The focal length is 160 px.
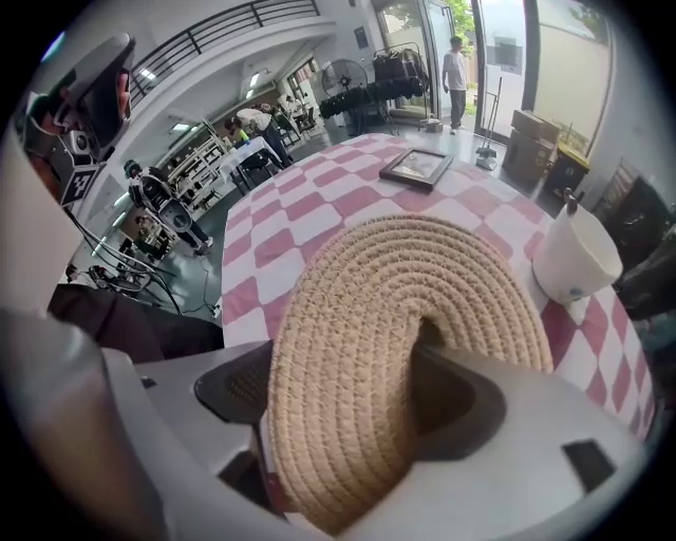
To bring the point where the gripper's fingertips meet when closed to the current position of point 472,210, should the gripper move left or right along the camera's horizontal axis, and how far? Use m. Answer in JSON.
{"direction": "right", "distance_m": 0.200}

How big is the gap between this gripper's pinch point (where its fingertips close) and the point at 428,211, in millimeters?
221

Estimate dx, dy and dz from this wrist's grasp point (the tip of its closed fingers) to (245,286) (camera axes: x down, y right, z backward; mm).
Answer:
(-17, -169, -152)

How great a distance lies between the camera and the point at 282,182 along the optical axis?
0.465 m

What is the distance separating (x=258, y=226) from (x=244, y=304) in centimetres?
20.7

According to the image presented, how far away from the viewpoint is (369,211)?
0.842 feet

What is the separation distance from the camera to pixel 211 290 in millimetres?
1782

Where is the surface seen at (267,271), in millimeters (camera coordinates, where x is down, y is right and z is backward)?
(8, -132, -261)

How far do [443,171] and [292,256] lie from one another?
0.322 metres

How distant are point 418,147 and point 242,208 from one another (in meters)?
0.566

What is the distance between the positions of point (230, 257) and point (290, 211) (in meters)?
0.178

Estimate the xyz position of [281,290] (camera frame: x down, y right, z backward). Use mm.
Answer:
(35, -94, -229)

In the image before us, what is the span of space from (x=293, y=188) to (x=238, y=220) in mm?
200

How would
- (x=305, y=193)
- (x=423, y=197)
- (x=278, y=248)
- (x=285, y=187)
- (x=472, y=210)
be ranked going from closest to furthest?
1. (x=472, y=210)
2. (x=423, y=197)
3. (x=278, y=248)
4. (x=305, y=193)
5. (x=285, y=187)

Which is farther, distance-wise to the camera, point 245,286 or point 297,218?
point 297,218

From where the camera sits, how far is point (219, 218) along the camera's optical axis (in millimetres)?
3027

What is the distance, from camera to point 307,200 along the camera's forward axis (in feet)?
1.125

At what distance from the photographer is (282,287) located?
0.231 metres

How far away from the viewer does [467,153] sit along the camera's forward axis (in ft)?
4.525

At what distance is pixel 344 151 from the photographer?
45.2 cm

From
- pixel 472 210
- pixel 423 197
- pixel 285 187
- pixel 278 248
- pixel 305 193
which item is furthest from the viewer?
pixel 285 187

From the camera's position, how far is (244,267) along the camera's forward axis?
288 mm

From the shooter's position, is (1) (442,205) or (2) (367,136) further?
(2) (367,136)

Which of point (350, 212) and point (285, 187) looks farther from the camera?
point (285, 187)

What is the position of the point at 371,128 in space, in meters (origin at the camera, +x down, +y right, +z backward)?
(-2.866, 0.567, -2.668)

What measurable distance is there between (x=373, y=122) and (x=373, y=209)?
152.69 inches
